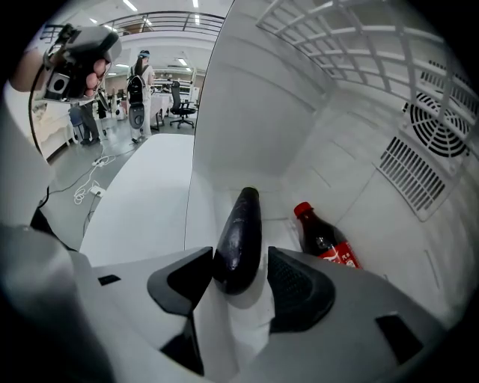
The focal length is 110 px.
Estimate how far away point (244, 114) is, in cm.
15.3
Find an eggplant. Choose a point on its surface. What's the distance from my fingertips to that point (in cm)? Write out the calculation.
Where the fingertips would meet: at (233, 244), depth: about 10.7 cm
Eggplant: at (236, 258), depth: about 8.0 cm
Forward = object depth - fingertip depth = 8.0 - 10.7 = -2.7 cm
Right of the fingertips: about 0.4 cm
Down from the fingertips: about -0.1 cm
Straight-line distance = sqrt(forward^2 + right^2 + down^2) = sqrt((-2.7)^2 + 0.4^2 + (-0.1)^2) = 2.7 cm
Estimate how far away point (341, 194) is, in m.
0.133
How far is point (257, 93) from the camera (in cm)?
13.2
